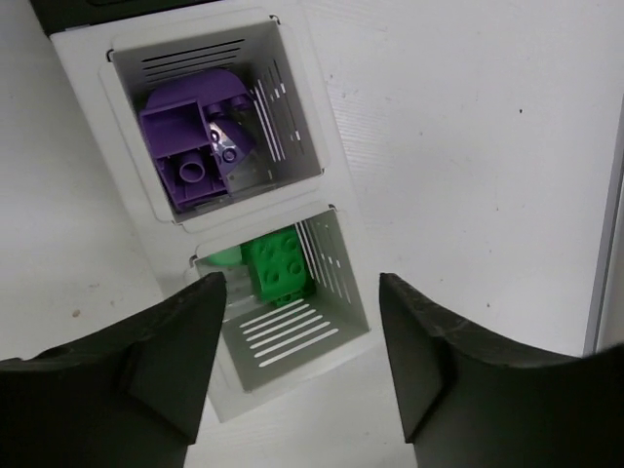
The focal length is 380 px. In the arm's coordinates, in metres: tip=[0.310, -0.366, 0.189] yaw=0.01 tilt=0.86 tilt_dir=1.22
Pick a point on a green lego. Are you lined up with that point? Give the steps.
Green lego: at (274, 258)
Going straight down, the gripper lands at: (241, 247)
Error right in the picture: about 0.021 m
Error up in the picture: about -0.008 m
Picture right, in the arm's axes = (cos(yaw), sin(yaw)) = (cos(0.01), sin(0.01)) = (1.000, 0.010)
Picture up, in the arm's axes = (-sin(yaw), cos(yaw)) = (-0.010, 1.000)
Move = error right * picture right + error up * picture up = 0.021 * (1.000, 0.010) + (-0.008) * (-0.010, 1.000) = (0.021, -0.008) m
Goal = tip + move = (0.310, -0.366) + (0.021, -0.008) = (0.331, -0.374) m
Distance to move = sqrt(0.021^2 + (-0.008)^2) = 0.022 m
Lined up (within 0.02 m)? 0.022 >= 0.02, so no
